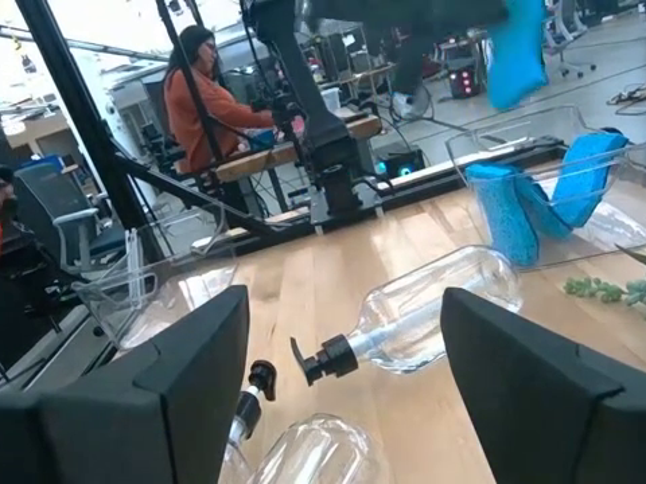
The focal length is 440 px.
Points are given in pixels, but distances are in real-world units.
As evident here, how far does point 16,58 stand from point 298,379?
4296 millimetres

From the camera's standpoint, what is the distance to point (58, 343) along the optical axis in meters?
0.735

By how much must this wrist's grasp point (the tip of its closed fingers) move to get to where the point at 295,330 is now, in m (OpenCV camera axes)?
(-0.037, 0.082, 0.386)

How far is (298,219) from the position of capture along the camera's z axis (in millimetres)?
832

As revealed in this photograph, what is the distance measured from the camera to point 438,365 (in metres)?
0.369

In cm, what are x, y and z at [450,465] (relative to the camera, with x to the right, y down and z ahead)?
(8.0, 14.2, 27.7)

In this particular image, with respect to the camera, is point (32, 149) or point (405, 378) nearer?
point (405, 378)

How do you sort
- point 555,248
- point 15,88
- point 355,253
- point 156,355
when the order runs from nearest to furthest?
point 156,355 → point 555,248 → point 355,253 → point 15,88

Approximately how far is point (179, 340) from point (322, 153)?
0.671 metres

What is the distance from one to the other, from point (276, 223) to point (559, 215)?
0.499 meters

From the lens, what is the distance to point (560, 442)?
67 millimetres

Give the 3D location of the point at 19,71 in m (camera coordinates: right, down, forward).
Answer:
(-2.549, -1.430, 3.486)

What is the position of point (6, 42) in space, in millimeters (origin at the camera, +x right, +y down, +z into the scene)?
(-2605, -1643, 3405)

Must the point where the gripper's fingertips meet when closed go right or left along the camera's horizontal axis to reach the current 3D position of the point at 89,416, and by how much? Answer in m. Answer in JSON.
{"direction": "left", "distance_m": 0.027}

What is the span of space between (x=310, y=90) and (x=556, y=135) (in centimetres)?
45.4

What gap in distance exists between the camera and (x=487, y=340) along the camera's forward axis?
8.6 centimetres

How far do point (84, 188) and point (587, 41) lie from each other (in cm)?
534.2

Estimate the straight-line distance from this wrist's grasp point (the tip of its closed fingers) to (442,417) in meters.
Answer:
0.246

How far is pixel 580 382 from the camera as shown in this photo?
6.4cm

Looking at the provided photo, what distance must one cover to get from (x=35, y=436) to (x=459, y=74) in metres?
4.886

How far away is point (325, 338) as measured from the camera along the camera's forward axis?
0.462 meters

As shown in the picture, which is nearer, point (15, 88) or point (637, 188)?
point (637, 188)

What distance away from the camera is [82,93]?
2.272ft

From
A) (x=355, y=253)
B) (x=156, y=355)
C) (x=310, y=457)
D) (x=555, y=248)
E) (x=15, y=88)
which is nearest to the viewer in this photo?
(x=156, y=355)

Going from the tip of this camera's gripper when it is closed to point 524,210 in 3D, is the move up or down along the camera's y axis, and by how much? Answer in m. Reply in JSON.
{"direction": "up", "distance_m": 0.051}

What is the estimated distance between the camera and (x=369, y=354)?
0.352m
